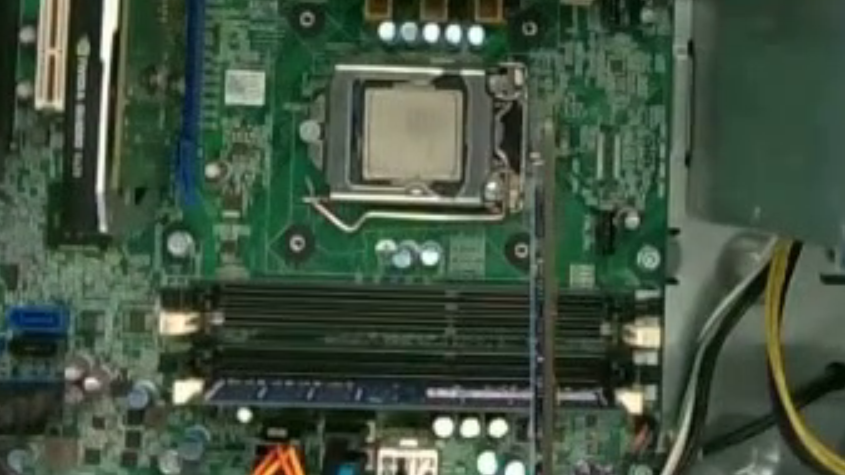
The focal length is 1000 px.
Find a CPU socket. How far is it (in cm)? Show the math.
Position in the image: (416, 136)
Edges: (323, 138), (523, 138)
Apparent span = 523 - 323 = 200 px
Physical span ≈ 6.7 cm
Depth = focal length · physical span / apparent span = 1000 · 6.7 / 200 = 33.5 cm
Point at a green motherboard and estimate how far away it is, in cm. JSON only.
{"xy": [261, 231], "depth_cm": 33.2}
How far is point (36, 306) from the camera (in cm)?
32.0
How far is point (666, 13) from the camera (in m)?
0.342
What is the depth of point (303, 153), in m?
0.334
